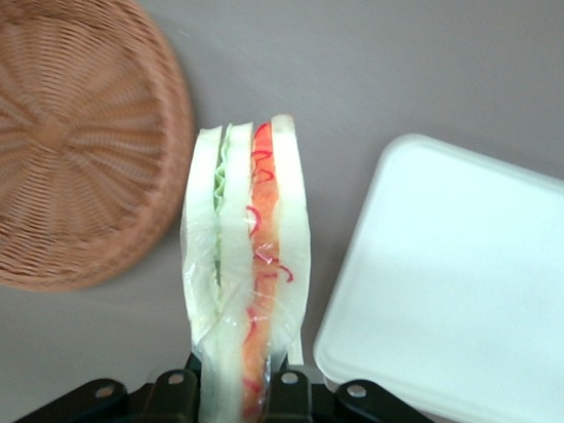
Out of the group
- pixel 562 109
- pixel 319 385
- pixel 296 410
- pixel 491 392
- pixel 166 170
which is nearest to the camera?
pixel 296 410

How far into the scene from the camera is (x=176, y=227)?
1.344 feet

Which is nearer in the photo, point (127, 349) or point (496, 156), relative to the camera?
point (496, 156)

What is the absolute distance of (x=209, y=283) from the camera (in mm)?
146

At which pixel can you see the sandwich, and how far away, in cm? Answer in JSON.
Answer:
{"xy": [248, 265], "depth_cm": 14.6}

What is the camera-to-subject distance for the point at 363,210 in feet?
1.330

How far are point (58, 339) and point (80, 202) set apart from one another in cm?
16.0

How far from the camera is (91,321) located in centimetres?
42.7

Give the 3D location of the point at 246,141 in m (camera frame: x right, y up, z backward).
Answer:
(-0.017, 0.033, -0.186)

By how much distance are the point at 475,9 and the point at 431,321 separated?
30.9cm

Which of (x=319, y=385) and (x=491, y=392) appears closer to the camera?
(x=319, y=385)

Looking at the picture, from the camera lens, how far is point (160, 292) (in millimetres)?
420

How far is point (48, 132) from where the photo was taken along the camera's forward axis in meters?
0.386

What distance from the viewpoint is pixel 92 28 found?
371 mm

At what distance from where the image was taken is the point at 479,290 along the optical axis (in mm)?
412

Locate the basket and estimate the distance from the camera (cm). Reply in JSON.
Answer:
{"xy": [47, 121], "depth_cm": 38.5}

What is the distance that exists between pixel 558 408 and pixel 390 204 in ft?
0.942

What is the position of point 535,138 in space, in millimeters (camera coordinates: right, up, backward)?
(248, 71, -392)

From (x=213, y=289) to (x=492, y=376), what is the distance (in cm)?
40.2
